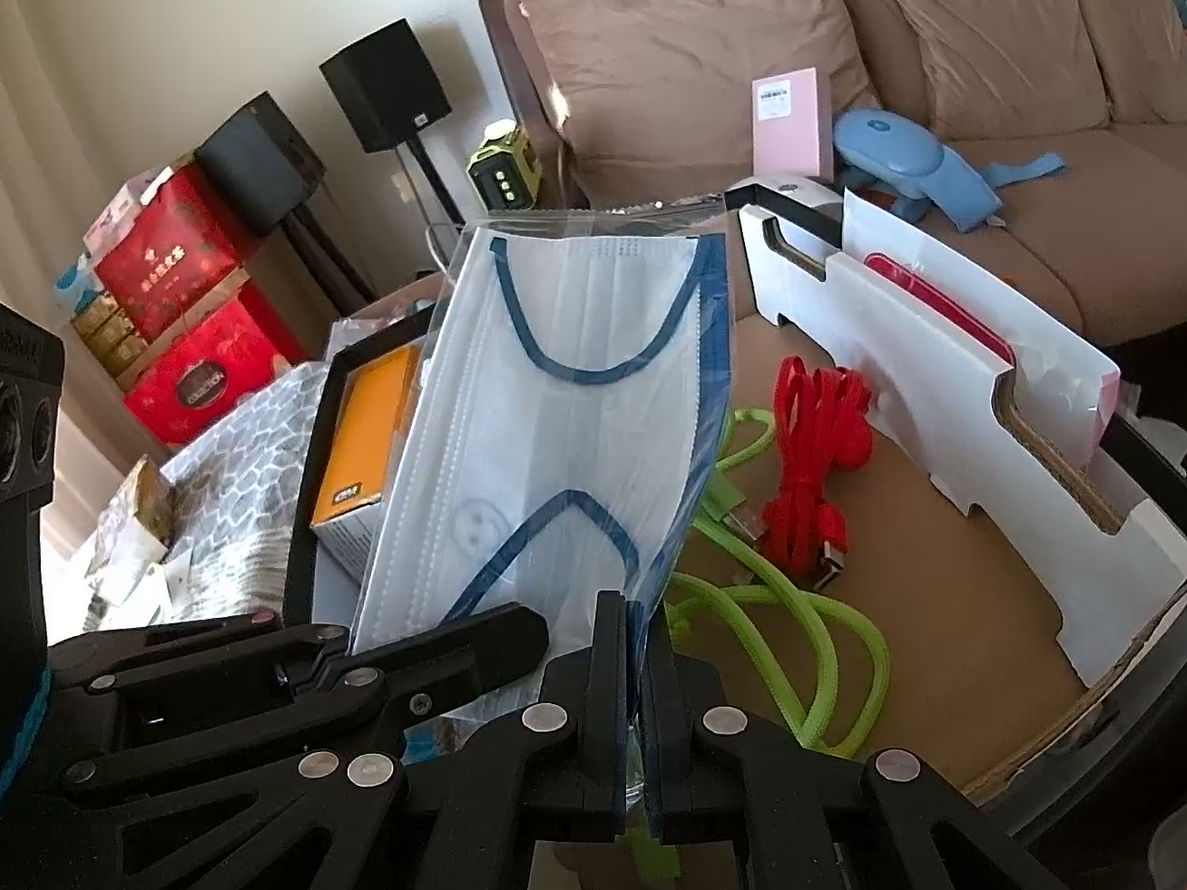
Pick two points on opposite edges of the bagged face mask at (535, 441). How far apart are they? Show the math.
Real size ≈ 7.8 cm
Edge pixels: (416, 408), (702, 489)
Apparent size = sqrt((702 - 416)^2 + (489 - 408)^2) = 297 px
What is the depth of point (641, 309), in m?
0.179
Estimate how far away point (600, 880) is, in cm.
12.8
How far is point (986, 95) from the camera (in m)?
0.705
